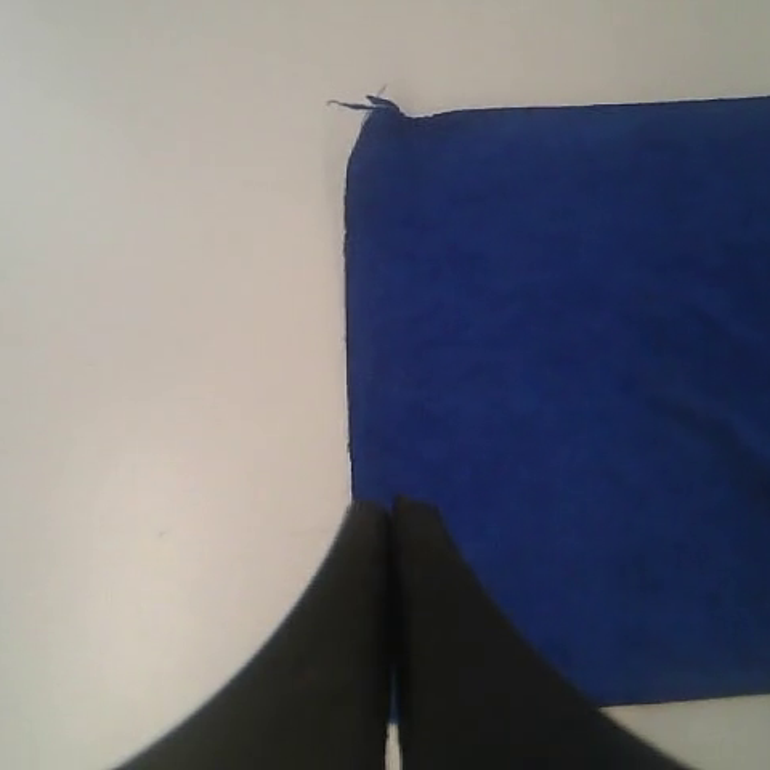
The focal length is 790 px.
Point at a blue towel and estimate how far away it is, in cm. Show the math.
Pixel: (623, 312)
Endpoints: (619, 106), (628, 701)
Span in pixels = √((628 − 619)² + (701 − 106)²) = 595 px
Actual span ≈ 28.9 cm
Distance = focal length × actual span ÷ span in pixels = 790 × 28.9 ÷ 595 = 38.4 cm
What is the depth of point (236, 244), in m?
0.41
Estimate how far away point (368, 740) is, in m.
0.06
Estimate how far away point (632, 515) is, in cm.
35.0
